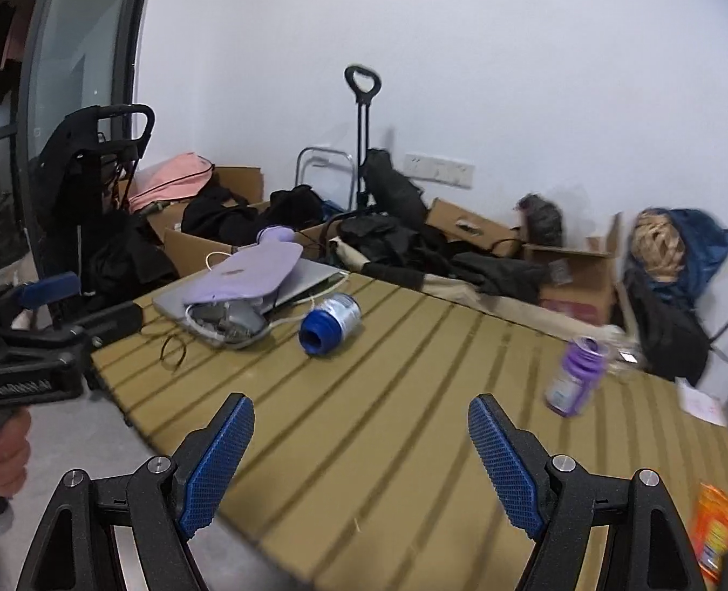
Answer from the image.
(1) If I'm looking through this camera, how far away is the spot at (374, 582) in m? Answer in JSON.
Solution: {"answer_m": 0.193}
(2) Say whether the spot at (452, 28) is located less than 0.5 m from the camera that shot this. Answer in JSON.
Solution: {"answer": false}
(3) At what distance from the camera does the spot at (417, 76) appear in m? Answer in JSON.
Solution: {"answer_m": 0.973}
(4) Estimate how far from the lens the spot at (334, 543) is. In m, please. Answer in JSON.
Solution: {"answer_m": 0.226}
(5) distance from camera to the spot at (130, 165) in m? Answer in JSON.
Solution: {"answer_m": 1.012}
(6) Is the distance from the camera to the spot at (516, 174) greater than the distance to the spot at (345, 511)? Answer in JSON.
Solution: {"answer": true}
